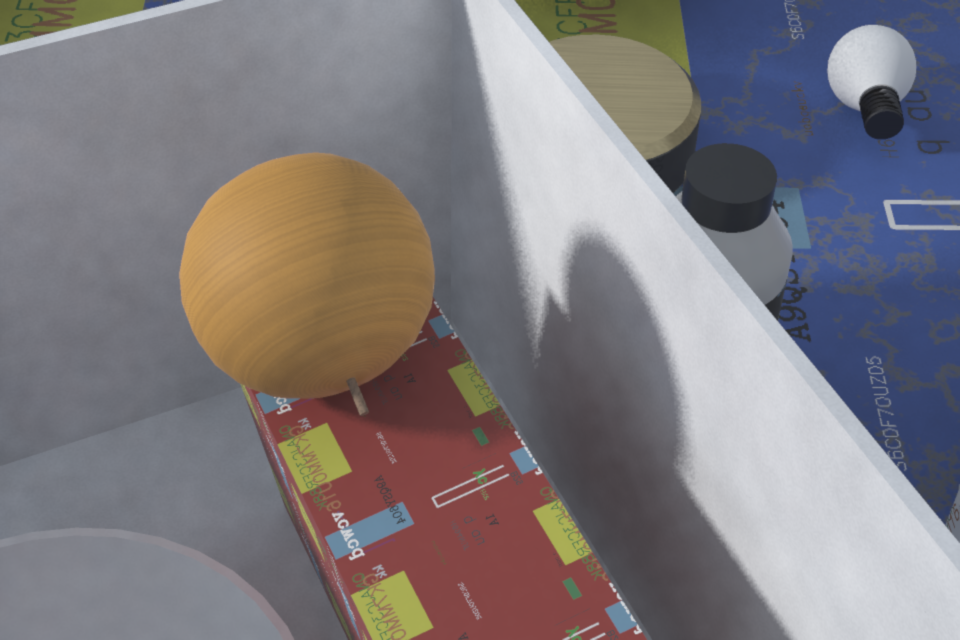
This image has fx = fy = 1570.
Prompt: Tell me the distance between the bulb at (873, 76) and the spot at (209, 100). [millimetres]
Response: 315

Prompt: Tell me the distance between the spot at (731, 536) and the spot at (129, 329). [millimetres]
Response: 223

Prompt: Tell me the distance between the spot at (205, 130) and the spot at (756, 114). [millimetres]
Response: 295

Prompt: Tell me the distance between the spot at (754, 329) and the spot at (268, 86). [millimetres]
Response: 189

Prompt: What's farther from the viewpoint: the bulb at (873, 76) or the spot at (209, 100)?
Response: bulb at (873, 76)

